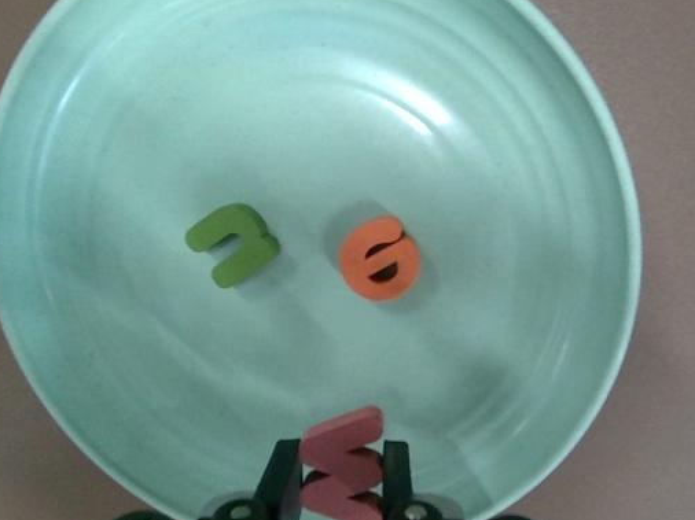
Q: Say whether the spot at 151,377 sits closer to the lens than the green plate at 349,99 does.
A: no
